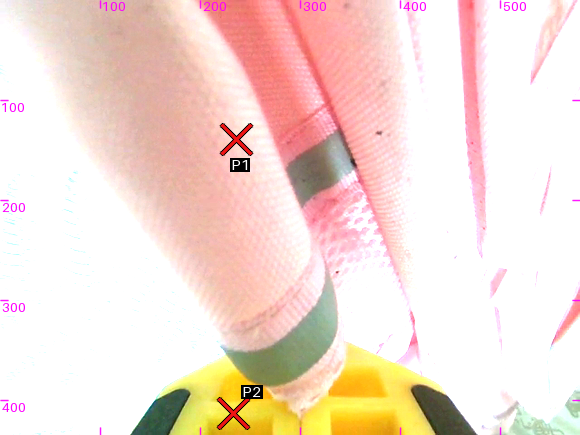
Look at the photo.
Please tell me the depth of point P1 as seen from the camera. Estimated at 52 mm.
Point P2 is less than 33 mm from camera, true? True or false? false
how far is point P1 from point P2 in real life Roughly 44 mm.
